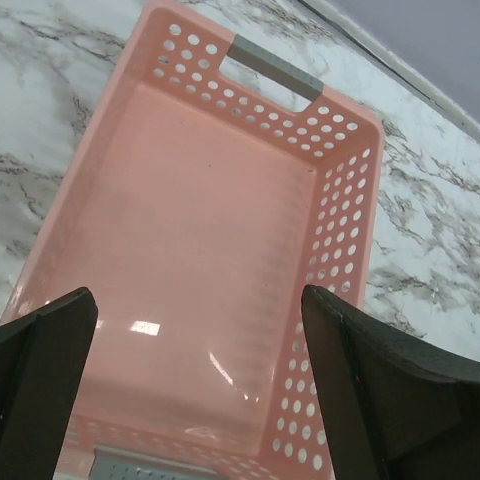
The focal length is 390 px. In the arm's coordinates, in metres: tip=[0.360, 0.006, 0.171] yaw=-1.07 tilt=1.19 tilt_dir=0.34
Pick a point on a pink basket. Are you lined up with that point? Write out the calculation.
Pink basket: pixel (207, 200)
Going straight down, the gripper lands at: (127, 325)
Error right in the picture ≈ 0.062 m
Error up in the picture ≈ 0.107 m
Picture right, in the arm's axes = (cos(yaw), sin(yaw)) = (cos(-1.07), sin(-1.07)) = (0.480, -0.877)
Picture up, in the arm's axes = (-sin(yaw), cos(yaw)) = (0.877, 0.480)
Move = error right · picture right + error up · picture up = 0.062 · (0.480, -0.877) + 0.107 · (0.877, 0.480) = (0.124, -0.003) m
Goal = tip + move = (0.360, 0.006) + (0.124, -0.003) = (0.484, 0.003) m
Length of the move = √(0.124² + (-0.003)²) = 0.124 m
Lined up (within 0.02 m)? 0.124 ≥ 0.02, so no
